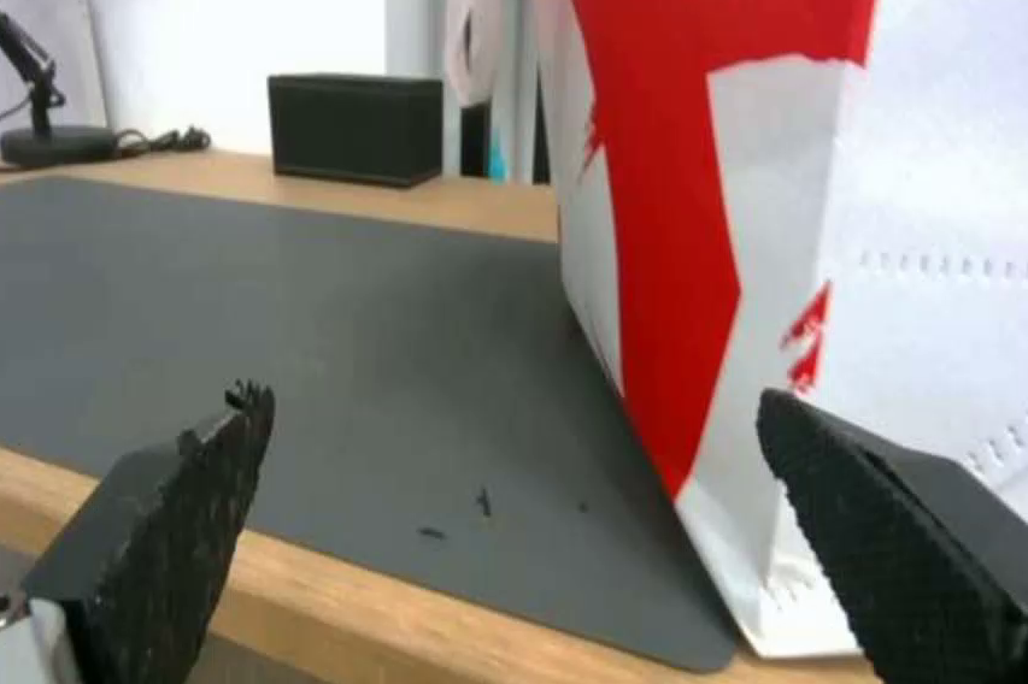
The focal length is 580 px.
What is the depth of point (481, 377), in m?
0.356
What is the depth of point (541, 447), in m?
0.296
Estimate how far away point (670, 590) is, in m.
0.221
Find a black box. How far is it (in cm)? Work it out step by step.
Position in the image: (342, 128)
Opposite edges: (271, 125), (441, 134)
Apparent size = sqrt((441 - 271)^2 + (134 - 125)^2) = 170 px
Physical size: about 22.6 cm
Distance from the camera = focal length * physical size / apparent size = 580 * 22.6 / 170 = 77.1 cm
